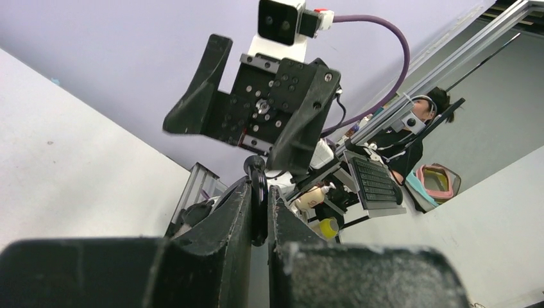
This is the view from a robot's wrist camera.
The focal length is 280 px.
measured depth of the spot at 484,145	2.451 m
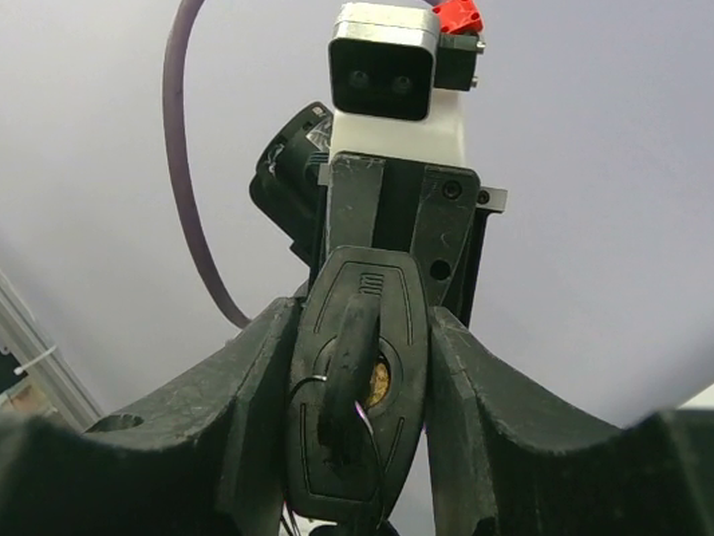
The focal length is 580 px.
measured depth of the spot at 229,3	0.661 m
